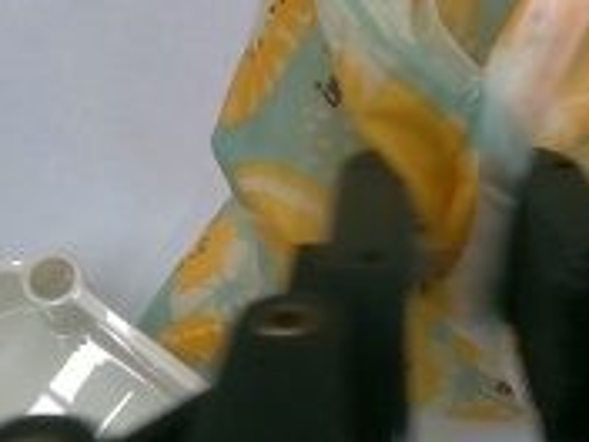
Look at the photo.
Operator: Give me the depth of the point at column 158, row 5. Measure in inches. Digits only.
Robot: 11.7
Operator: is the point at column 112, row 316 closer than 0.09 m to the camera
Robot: No.
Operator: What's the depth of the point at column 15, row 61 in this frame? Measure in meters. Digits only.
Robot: 0.281
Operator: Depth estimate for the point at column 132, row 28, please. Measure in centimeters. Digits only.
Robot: 29.2
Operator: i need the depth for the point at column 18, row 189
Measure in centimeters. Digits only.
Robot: 26.7
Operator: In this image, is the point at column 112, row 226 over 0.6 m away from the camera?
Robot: No.
